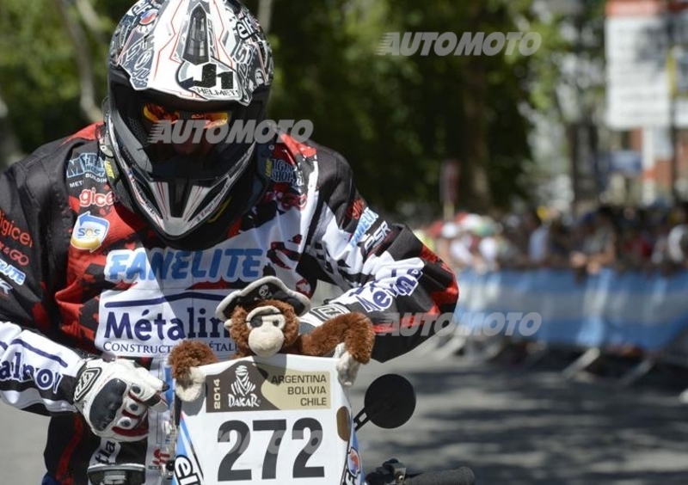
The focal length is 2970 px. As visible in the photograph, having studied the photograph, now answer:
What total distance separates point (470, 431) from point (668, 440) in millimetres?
1643

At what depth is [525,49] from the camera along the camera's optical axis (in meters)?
46.3

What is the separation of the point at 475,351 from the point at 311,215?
27966mm

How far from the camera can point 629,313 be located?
27.3 metres

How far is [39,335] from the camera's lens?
643 cm

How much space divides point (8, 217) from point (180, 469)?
1.19 metres

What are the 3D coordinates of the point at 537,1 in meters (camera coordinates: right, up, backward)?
(2.78, 3.47, -42.75)

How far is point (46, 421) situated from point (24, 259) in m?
16.1

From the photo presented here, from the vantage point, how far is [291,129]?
12727 mm

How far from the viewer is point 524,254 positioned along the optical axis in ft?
108

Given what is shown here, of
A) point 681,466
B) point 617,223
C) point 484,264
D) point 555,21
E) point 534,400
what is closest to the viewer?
point 681,466

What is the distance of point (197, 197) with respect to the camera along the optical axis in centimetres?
640

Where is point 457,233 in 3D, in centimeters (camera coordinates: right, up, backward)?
(149, 12, -3909)

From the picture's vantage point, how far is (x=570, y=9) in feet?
126

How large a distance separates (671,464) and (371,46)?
5701 centimetres

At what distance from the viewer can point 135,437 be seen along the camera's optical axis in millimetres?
6539

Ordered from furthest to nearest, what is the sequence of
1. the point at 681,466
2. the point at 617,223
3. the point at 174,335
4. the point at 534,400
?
the point at 617,223 → the point at 534,400 → the point at 681,466 → the point at 174,335

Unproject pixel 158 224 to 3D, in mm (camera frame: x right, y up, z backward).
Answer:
(-406, 41, -6512)

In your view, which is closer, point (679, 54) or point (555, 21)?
point (679, 54)

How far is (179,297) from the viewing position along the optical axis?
22.3ft

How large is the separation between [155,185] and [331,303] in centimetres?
47

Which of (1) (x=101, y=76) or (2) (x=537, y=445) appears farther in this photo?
(1) (x=101, y=76)

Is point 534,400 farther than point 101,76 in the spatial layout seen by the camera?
No
